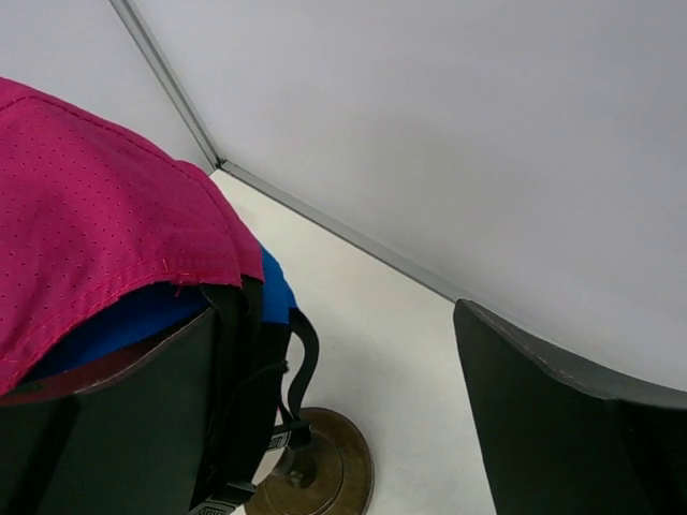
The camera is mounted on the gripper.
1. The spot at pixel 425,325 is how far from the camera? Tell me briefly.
Its depth is about 57.4 cm.
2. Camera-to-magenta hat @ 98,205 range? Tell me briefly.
It's 13.0 cm away.
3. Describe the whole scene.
A bright pink fabric item with blue parts and black straps hangs on the left, above a round metal base on a white surface. Plain pale panels with grey metal edging stand behind it. Dark gripper fingers show at the lower left and lower right.
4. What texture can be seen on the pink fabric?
Rows of tiny perforated holes
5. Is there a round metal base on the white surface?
Yes, a round, brownish metal base is resting on the white surface.
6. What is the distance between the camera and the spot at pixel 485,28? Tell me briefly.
Roughly 31.1 cm.
